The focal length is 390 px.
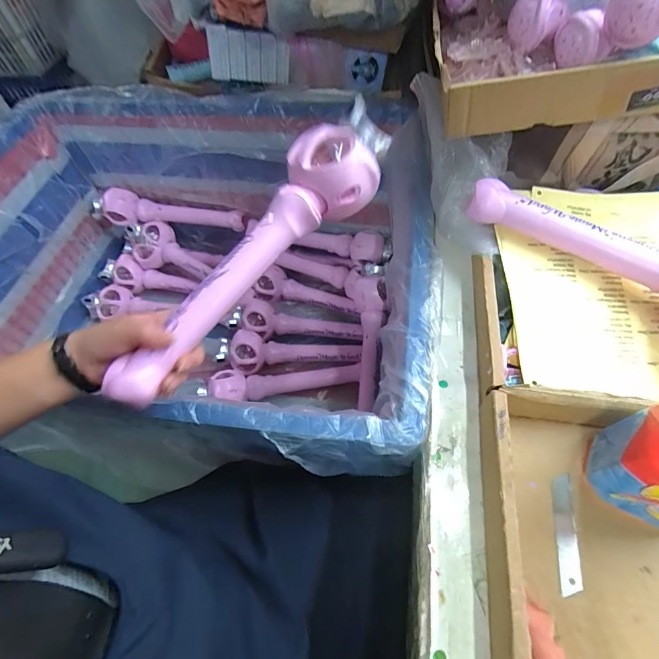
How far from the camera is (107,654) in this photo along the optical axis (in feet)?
0.70

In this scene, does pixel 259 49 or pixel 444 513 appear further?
pixel 259 49

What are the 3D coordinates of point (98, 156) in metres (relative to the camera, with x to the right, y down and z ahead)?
(-0.498, -0.373, 0.836)

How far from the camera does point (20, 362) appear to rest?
346 mm

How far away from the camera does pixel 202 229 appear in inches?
37.47

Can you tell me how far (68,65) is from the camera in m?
1.35

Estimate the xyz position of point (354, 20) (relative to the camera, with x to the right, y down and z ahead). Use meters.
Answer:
(0.039, -0.490, 0.613)

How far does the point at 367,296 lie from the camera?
80.6 centimetres

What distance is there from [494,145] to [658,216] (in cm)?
20.7

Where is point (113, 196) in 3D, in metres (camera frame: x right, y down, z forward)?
(-0.495, -0.305, 0.887)

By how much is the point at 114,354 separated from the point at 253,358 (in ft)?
1.54

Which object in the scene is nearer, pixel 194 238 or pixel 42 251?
pixel 42 251

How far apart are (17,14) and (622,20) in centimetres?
170.8

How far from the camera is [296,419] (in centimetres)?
39.6

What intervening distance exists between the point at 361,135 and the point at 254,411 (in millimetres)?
304

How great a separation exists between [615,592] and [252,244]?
0.44 meters

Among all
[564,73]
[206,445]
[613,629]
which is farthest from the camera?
[206,445]

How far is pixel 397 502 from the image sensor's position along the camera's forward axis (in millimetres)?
469

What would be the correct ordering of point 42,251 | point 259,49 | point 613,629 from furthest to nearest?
1. point 42,251
2. point 259,49
3. point 613,629

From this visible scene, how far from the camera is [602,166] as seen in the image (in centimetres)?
48.1

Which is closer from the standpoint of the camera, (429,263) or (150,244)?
(429,263)

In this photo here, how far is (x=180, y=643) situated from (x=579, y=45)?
2.010 feet

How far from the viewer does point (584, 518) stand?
351 mm
